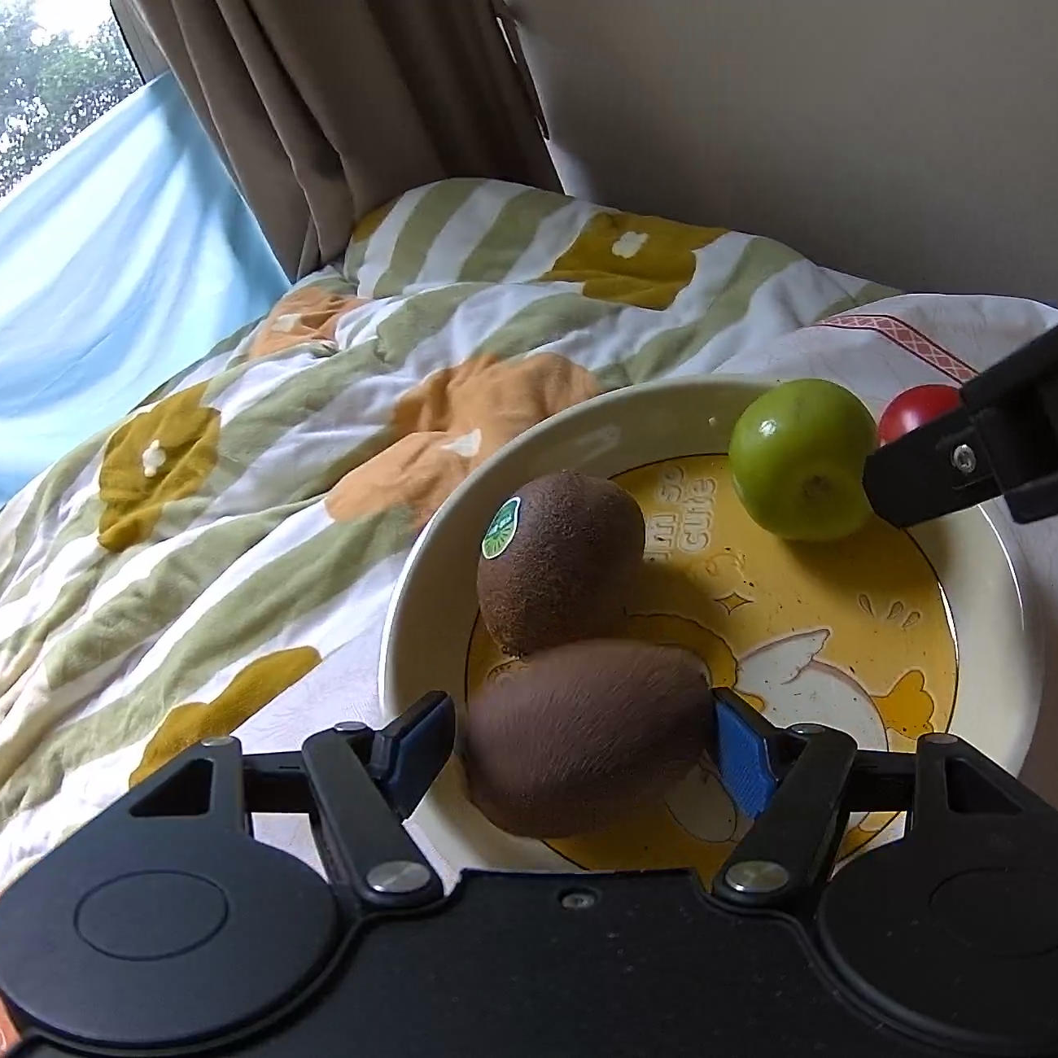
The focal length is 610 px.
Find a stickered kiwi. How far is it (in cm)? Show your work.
Location: (560, 562)
Edge pixels: (480, 557), (635, 574)
Size in the image = sqrt((635 - 480)^2 + (574 - 557)^2) = 156 px
Actual size: about 4.8 cm
Depth = focal length * actual size / size in the image = 610 * 4.8 / 156 = 18.8 cm
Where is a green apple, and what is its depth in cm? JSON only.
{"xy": [804, 456], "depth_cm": 17.2}
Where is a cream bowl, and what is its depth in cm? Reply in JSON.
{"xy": [1012, 619], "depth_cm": 14.2}
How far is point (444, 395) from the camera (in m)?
0.643
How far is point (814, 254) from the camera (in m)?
0.821
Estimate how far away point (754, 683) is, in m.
0.179
